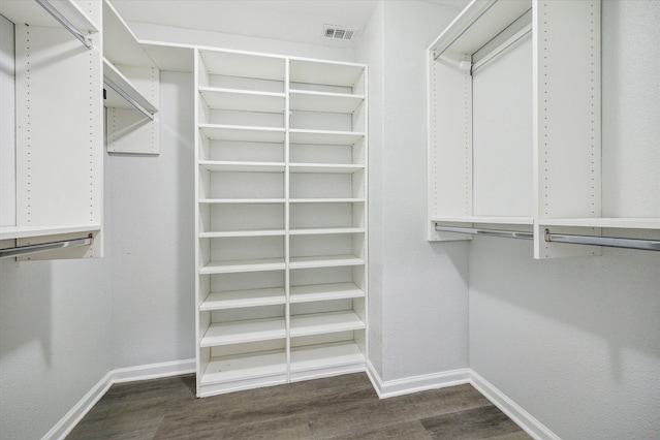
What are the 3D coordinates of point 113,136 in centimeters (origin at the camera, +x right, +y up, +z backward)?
(-153, 59, -186)

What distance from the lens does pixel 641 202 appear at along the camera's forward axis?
0.99 m

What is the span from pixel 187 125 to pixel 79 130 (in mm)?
892

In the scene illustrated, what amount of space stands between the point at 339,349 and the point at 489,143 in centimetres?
183

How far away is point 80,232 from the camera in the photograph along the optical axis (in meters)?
1.17

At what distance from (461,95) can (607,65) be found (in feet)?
2.42

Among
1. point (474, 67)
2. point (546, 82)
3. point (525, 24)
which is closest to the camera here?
point (546, 82)

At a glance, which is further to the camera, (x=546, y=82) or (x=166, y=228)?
(x=166, y=228)

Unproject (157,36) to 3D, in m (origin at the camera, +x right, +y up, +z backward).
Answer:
(-1.25, 1.33, -1.91)

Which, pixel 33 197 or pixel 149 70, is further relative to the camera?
pixel 149 70

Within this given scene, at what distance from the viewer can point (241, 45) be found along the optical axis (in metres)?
2.05

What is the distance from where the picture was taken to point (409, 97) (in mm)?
1730

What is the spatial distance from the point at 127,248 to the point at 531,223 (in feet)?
8.07

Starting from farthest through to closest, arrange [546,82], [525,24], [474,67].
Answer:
[474,67], [525,24], [546,82]

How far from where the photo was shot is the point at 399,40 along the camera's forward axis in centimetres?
171

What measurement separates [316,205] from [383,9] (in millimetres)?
1378

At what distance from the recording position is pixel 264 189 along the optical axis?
82.4 inches

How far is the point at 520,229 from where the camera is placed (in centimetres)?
151

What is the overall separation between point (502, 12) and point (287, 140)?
1.37 metres

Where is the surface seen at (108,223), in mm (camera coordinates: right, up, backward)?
(-1578, -27, -1878)

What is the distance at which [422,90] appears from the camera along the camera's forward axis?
175 centimetres

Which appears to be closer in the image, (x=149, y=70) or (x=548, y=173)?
(x=548, y=173)

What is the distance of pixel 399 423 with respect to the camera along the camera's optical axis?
1504 millimetres
